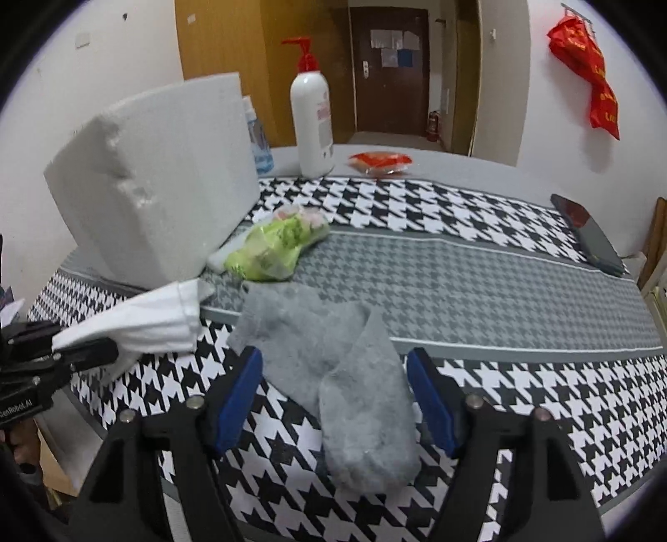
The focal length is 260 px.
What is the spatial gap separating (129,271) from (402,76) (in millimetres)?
3798

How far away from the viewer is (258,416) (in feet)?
0.402

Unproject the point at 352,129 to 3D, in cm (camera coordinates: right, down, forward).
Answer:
(24.8, -211.9, 304.3)

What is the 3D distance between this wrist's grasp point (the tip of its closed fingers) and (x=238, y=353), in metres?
0.066

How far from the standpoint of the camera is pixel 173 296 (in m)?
0.142

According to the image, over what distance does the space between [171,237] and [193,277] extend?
4.4 cm

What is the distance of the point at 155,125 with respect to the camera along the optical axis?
117mm

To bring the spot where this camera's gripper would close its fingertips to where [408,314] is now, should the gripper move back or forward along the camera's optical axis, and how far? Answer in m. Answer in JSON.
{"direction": "forward", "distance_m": 0.034}

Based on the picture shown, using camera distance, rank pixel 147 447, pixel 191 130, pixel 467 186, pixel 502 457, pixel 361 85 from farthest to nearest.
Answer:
pixel 361 85 > pixel 467 186 > pixel 191 130 > pixel 502 457 > pixel 147 447

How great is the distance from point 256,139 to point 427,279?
31.8 cm

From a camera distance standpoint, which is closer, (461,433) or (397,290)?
(461,433)

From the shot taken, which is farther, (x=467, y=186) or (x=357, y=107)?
(x=357, y=107)

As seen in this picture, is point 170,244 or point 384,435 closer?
point 384,435

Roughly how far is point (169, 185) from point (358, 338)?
0.551 ft

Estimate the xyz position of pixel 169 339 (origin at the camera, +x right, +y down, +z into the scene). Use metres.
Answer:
(-0.108, 0.036, 0.139)

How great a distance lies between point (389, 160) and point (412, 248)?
15.8 cm

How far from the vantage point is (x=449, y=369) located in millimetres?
133

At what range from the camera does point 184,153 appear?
0.506ft

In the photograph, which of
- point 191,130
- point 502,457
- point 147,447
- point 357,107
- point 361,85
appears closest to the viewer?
point 147,447

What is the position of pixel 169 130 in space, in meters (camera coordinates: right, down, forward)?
(-0.120, -0.112, 0.132)

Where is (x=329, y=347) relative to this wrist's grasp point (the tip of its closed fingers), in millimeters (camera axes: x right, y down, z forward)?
(-4, -3, 3)

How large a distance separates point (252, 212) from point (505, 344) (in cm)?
27.6

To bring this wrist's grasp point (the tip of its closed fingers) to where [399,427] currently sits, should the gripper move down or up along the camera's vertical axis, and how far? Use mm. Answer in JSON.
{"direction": "down", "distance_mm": 28}

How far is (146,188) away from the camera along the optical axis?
0.421 feet

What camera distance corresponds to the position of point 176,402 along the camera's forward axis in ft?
0.413

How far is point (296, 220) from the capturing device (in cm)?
18.5

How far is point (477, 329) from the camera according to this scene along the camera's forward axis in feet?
0.489
